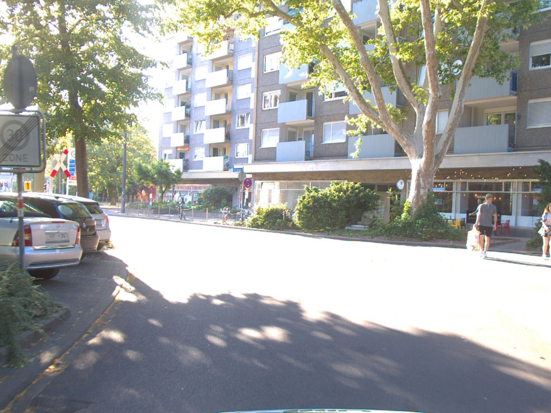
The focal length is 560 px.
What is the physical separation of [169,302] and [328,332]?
2.85 m

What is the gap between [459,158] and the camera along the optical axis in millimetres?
28823

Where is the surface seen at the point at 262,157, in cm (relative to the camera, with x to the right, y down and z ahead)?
(-101, -368, 4342)

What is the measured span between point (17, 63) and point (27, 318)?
15.9 m

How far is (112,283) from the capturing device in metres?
10.1

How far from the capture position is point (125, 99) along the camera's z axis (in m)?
18.1

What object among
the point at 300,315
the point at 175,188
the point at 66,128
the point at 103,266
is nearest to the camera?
the point at 300,315

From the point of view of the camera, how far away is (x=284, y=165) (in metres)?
39.2

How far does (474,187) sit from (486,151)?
2.06 meters

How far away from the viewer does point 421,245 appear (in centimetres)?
2160

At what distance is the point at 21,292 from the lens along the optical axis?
602cm

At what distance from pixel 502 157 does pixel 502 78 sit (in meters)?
5.54

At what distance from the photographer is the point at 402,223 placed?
76.4 ft

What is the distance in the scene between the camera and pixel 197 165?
2379 inches

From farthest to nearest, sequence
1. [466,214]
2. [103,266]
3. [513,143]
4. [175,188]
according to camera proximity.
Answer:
[175,188], [466,214], [513,143], [103,266]

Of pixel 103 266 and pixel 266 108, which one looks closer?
pixel 103 266

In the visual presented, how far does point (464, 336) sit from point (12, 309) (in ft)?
16.5

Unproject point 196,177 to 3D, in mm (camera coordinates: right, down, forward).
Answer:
(-8142, -2838, 57788)

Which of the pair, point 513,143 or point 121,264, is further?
point 513,143

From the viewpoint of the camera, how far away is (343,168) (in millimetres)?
34931

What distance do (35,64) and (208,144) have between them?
4262cm

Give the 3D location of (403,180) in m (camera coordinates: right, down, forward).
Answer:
(7.70, -1.51, 33.11)

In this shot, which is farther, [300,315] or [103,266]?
[103,266]
